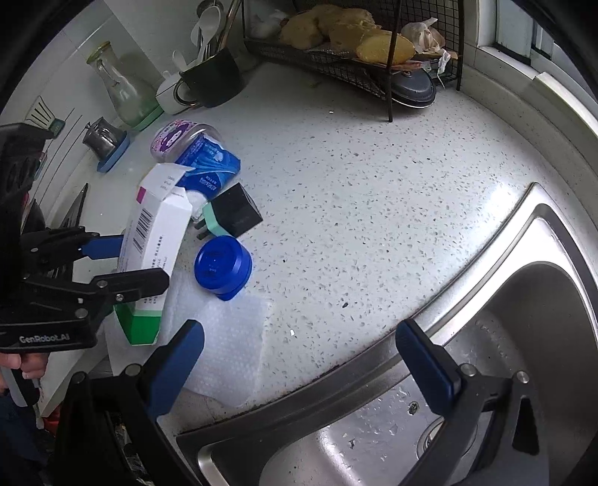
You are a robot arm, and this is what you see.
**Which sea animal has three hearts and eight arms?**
An octopus has three hearts and eight arms.

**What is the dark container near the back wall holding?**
Spoons and other utensils

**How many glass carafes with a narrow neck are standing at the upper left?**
There is one glass carafe.

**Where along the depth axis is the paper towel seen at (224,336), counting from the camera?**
15.5 centimeters

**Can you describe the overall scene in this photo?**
This is a kitchen counter with a speckled pale surface, seen from a camera near black gripper jaws. Several small household items, including a carton and a plastic bottle, are gathered on the left, and a metal basin is at the lower right. A wire rack with food stands at the back.

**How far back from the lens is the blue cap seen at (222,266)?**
15.4 centimeters

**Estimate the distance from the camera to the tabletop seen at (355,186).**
17.4 centimeters

